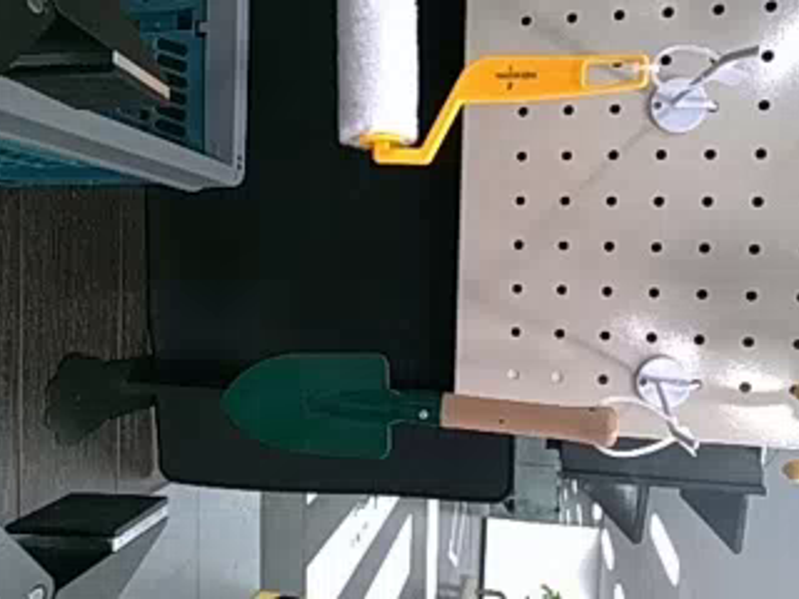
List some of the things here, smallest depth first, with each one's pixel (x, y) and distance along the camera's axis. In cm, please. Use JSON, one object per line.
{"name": "yellow paint roller", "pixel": [378, 38], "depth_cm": 26.2}
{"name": "yellow-handled tool", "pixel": [508, 78], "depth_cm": 27.4}
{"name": "green garden trowel", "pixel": [325, 405], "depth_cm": 28.9}
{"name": "metal pegboard hook", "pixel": [677, 106], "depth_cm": 32.8}
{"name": "metal pegboard hook", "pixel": [662, 385], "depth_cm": 33.9}

